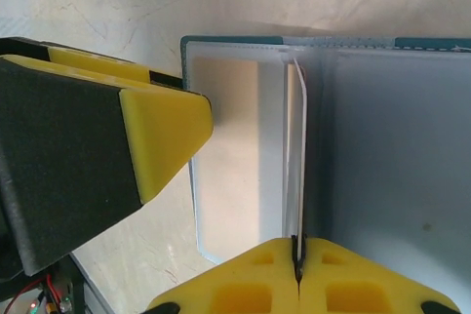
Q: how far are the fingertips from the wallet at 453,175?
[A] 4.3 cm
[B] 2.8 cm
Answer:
[A]
